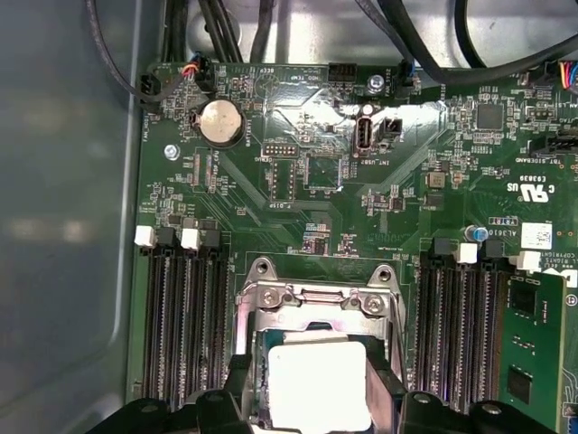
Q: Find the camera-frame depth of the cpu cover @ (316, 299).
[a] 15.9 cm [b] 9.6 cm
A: a
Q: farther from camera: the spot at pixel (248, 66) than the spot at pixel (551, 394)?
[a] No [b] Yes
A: b
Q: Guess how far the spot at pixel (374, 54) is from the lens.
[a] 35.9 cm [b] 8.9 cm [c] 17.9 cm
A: c
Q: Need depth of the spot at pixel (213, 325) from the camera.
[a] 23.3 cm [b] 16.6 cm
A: b
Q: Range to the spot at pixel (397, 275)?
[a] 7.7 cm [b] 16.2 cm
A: b
